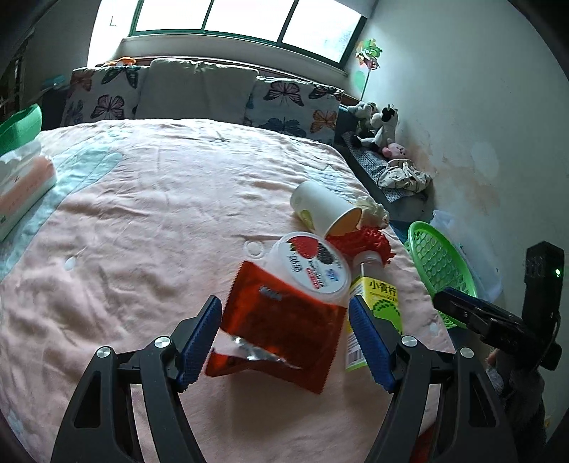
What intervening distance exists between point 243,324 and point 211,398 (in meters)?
0.071

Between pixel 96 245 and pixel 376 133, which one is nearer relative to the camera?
pixel 96 245

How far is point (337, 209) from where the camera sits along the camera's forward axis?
0.852 ft

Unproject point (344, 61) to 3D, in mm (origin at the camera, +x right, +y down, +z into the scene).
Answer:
(593, -1763, 1538)

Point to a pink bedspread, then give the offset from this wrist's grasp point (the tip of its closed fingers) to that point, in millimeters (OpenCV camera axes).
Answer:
(160,221), offset (-149, -60, 105)

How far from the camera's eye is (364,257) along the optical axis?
0.256 meters

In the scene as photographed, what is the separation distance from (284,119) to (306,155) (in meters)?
0.704

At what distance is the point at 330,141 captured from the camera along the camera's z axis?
1232mm

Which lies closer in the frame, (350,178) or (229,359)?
(229,359)

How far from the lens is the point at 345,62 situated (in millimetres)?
1540

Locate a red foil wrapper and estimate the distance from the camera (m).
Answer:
[285,321], 0.171 m

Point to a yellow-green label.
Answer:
(377,303)

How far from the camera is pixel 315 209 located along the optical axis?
27.5 cm

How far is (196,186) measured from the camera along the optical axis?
298 millimetres

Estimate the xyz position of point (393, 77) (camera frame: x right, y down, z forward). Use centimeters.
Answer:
(80.0, -120.0, 110.0)

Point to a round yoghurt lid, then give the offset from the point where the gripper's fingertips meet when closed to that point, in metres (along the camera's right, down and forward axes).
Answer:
(313, 260), offset (0.031, -0.016, 0.096)

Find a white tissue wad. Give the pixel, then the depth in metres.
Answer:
[373, 210], 0.287 metres

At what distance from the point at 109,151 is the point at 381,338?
48.1cm

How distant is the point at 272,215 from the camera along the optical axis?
307 millimetres

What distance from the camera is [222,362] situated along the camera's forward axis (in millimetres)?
140

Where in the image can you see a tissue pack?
(21, 185)

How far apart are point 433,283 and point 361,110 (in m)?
1.217

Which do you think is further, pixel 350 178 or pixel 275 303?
pixel 350 178
